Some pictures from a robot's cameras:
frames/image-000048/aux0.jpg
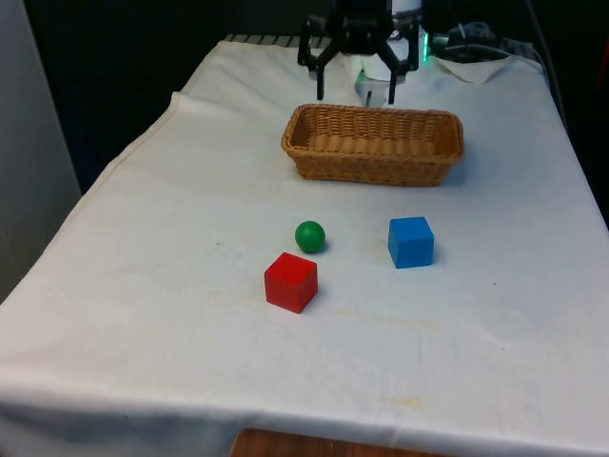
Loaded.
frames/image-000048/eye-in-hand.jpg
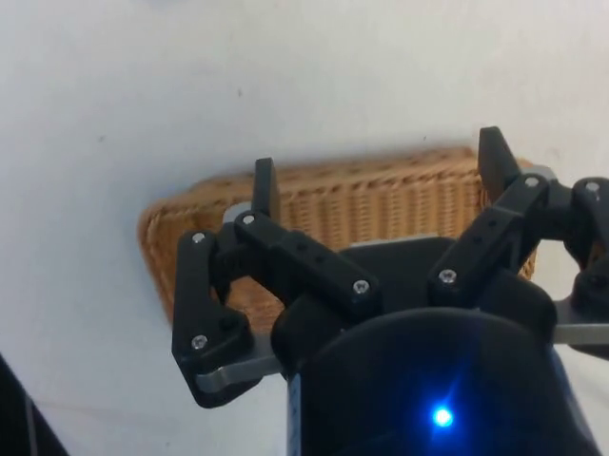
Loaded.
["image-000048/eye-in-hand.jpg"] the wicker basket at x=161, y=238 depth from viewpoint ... 44 cm.
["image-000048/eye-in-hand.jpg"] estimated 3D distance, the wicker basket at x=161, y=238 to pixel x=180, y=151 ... 7 cm.
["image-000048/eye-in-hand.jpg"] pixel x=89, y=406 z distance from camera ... 65 cm.
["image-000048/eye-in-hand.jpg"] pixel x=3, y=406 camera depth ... 74 cm.
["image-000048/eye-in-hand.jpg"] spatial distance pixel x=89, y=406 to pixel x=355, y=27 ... 50 cm.
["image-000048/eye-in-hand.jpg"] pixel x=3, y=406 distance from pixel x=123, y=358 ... 26 cm.
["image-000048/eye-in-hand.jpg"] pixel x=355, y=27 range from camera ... 40 cm.
